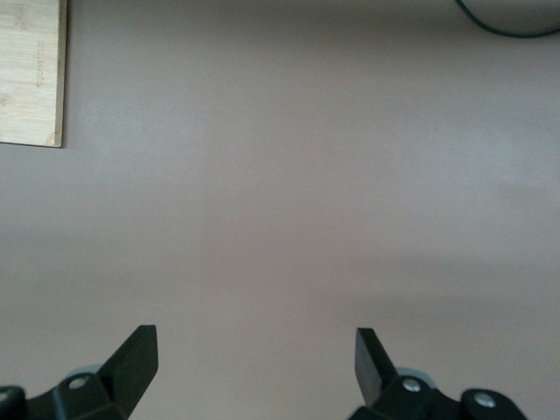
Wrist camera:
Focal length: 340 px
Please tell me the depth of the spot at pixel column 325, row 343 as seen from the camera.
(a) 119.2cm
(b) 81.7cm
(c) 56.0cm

c

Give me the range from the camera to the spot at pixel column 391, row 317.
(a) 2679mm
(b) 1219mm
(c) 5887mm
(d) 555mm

d

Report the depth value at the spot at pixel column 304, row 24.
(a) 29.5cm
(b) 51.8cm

b

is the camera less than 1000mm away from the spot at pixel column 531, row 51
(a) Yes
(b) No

a

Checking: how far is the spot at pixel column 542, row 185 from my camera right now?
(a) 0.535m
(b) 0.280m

a

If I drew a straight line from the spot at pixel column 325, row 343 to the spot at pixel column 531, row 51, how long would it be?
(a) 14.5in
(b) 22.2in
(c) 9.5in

b

